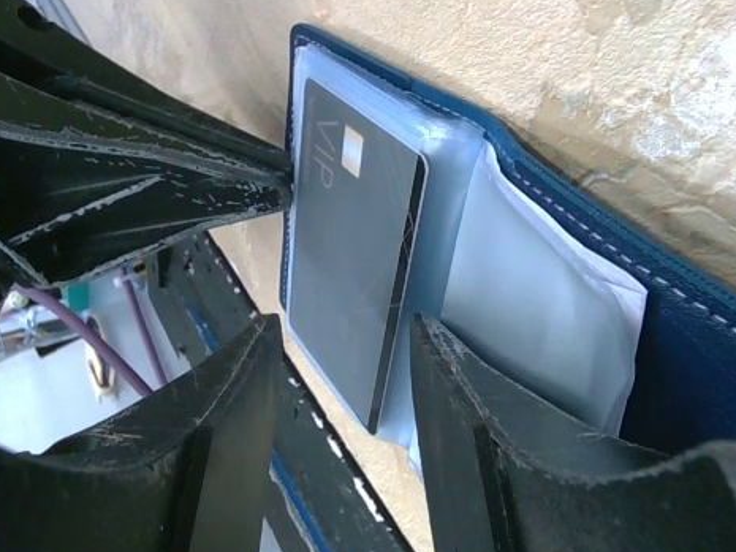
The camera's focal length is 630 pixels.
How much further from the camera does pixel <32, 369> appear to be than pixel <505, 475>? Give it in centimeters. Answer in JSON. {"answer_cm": 266.6}
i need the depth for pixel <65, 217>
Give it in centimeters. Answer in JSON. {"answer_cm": 16.9}
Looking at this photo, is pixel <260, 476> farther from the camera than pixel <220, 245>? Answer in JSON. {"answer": false}
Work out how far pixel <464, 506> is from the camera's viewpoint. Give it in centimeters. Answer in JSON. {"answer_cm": 8.1}
